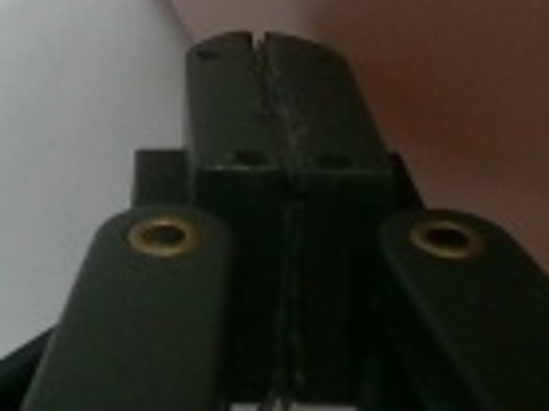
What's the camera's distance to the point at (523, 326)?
6.9 centimetres
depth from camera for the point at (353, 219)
8.6 centimetres
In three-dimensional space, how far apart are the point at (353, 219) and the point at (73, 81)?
8.2 centimetres
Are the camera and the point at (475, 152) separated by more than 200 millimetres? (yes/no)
No
